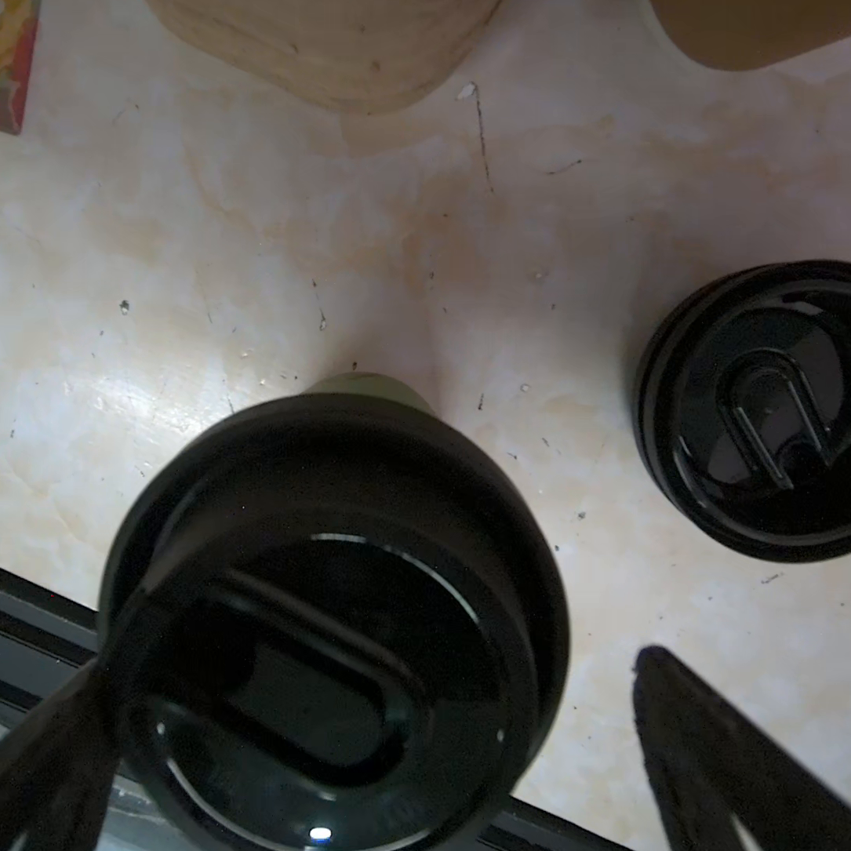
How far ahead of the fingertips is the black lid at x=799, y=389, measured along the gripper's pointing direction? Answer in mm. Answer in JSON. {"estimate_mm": 100}
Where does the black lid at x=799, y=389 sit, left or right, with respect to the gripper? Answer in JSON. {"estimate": "right"}
